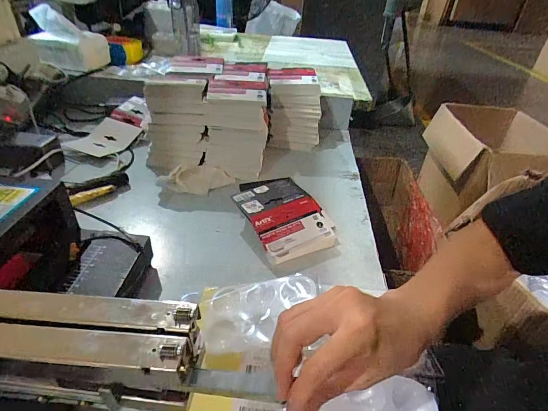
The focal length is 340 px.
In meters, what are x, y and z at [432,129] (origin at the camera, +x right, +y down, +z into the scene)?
(0.761, -0.367, 1.624)

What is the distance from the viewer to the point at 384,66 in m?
2.442

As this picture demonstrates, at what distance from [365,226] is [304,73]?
14.52 inches

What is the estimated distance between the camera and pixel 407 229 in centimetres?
81.5

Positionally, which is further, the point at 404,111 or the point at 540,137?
the point at 404,111

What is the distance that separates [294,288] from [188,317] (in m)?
0.149

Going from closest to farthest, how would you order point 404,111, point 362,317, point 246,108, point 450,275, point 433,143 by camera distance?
point 362,317
point 450,275
point 246,108
point 433,143
point 404,111

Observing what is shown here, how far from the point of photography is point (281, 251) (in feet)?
1.497

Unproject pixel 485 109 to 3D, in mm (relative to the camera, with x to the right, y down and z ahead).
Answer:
(1012, -458, 1622)

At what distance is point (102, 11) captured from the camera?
132.7 cm

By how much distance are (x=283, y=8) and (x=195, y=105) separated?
1858 millimetres

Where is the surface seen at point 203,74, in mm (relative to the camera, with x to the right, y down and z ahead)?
(-144, -269, 696)

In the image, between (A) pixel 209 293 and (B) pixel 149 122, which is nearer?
(A) pixel 209 293

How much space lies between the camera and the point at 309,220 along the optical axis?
1.611ft

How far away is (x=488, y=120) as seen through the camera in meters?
1.643

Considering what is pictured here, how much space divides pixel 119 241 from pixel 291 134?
430 mm

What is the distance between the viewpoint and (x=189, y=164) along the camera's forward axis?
0.637 metres

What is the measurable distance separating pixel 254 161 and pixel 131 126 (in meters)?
0.311

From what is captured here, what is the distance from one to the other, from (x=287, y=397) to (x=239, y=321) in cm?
13.5

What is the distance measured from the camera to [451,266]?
1.097 feet

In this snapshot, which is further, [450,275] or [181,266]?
[181,266]

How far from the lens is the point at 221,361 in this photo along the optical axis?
32.9cm

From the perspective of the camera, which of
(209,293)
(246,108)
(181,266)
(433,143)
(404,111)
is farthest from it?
(404,111)
